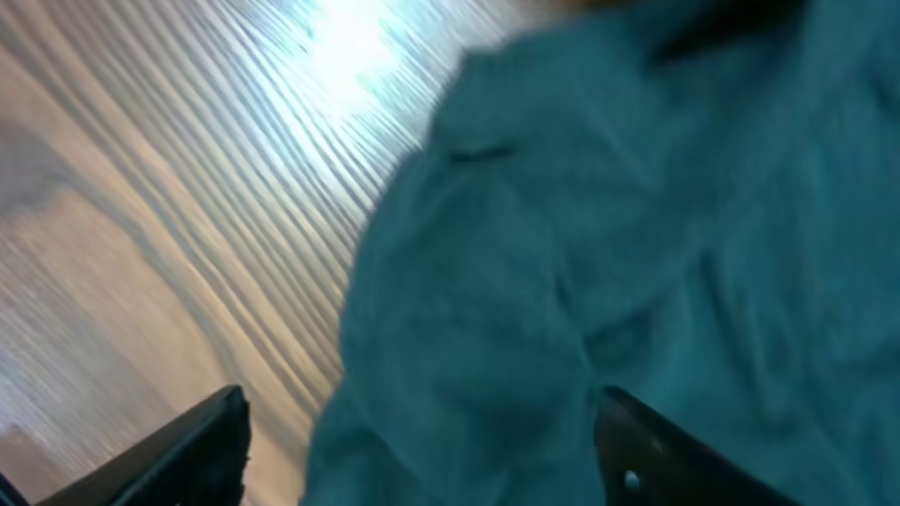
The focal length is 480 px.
Compared with the jaws, the garment @ (635, 230) is off to the right.
Along the tool axis, the garment @ (635, 230) sits beyond the tool tip by 141 millimetres.
